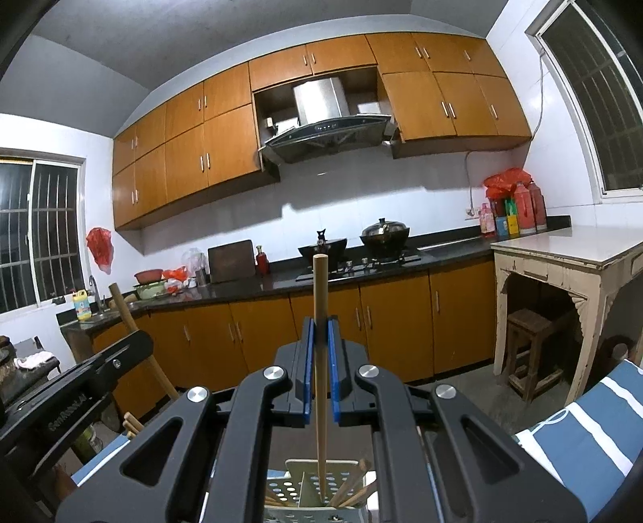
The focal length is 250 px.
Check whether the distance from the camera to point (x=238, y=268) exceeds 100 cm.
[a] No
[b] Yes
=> [b] Yes
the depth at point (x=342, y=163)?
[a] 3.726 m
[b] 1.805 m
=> [b] 1.805 m
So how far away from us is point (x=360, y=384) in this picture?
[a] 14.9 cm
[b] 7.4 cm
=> [b] 7.4 cm
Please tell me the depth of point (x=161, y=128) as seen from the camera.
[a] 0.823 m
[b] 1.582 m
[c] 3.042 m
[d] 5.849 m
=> [b] 1.582 m
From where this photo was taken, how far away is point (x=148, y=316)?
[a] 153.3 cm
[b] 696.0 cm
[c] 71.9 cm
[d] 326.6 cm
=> [a] 153.3 cm
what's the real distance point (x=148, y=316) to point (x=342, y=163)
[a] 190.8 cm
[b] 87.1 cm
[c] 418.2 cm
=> [a] 190.8 cm
